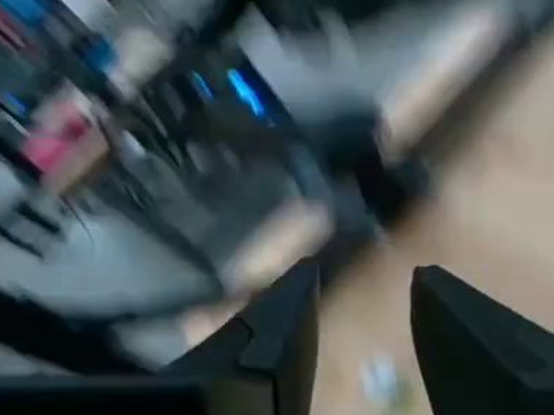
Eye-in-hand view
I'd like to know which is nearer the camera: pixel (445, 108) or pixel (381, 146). pixel (381, 146)
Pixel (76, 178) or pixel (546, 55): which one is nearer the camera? pixel (546, 55)
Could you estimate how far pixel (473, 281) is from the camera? ~50.0cm
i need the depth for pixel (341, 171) ~59.4cm
